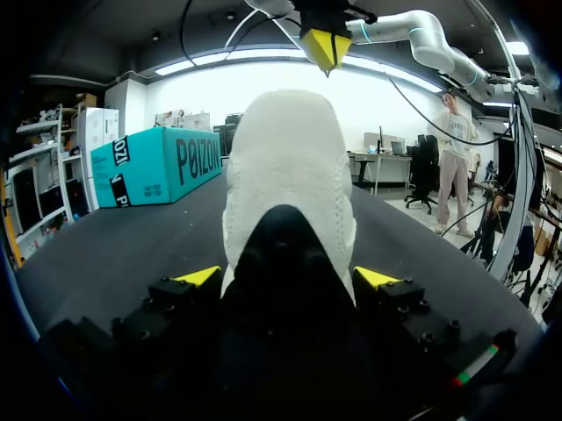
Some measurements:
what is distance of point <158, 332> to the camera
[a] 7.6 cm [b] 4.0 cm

[b] 4.0 cm

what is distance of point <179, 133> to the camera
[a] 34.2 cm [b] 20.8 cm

[a] 34.2 cm

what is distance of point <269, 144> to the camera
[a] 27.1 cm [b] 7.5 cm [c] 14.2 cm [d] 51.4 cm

[b] 7.5 cm

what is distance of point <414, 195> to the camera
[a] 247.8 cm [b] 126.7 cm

[a] 247.8 cm

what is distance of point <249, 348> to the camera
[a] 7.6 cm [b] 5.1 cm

[a] 7.6 cm

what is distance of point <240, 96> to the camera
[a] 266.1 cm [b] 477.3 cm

[a] 266.1 cm

